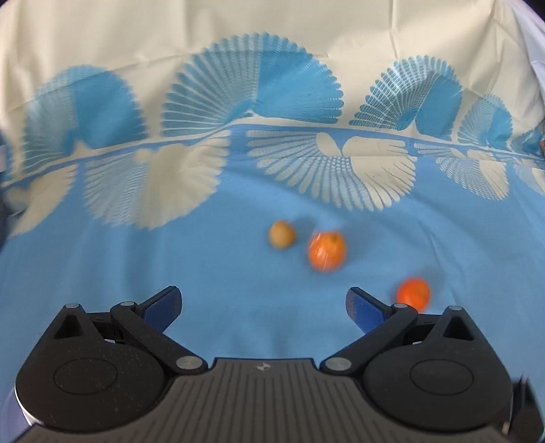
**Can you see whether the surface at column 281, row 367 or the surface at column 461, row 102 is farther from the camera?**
surface at column 461, row 102

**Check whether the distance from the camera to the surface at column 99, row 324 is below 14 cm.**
Yes

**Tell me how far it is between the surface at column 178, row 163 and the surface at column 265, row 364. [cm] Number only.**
31.6

